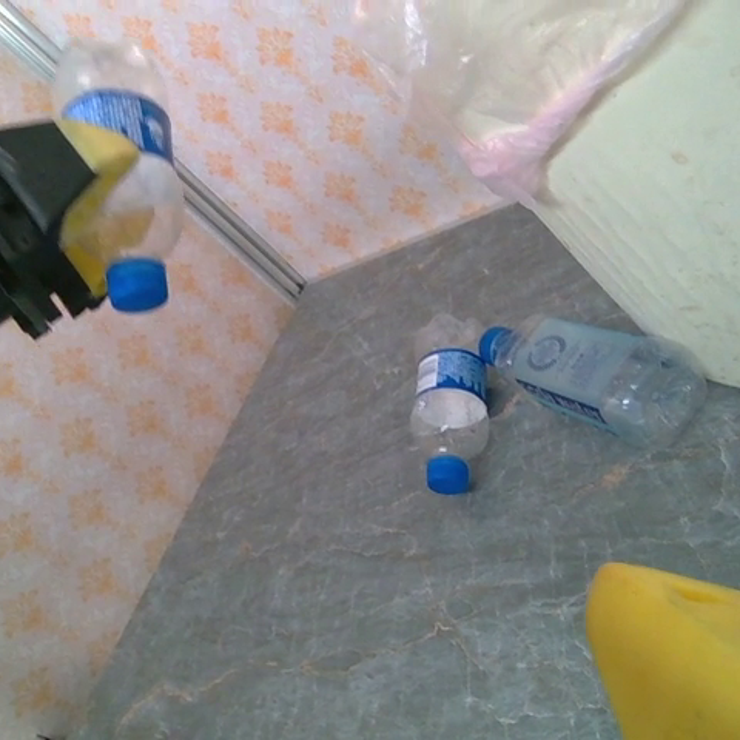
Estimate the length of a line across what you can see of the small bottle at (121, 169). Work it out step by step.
Actual span: about 14.7 cm
Edge pixels: (101, 42), (144, 310)
Span in the image = sqrt((144 - 101)^2 + (310 - 42)^2) = 271 px
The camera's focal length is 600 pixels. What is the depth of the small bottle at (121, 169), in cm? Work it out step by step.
Distance from the camera = focal length * actual span / span in the image = 600 * 14.7 / 271 = 32.5 cm
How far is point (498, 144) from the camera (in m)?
0.273
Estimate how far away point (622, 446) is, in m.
0.388
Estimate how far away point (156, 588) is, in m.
0.723
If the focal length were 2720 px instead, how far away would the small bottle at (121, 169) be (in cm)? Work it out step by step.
Distance from the camera = focal length * actual span / span in the image = 2720 * 14.7 / 271 = 147.5 cm
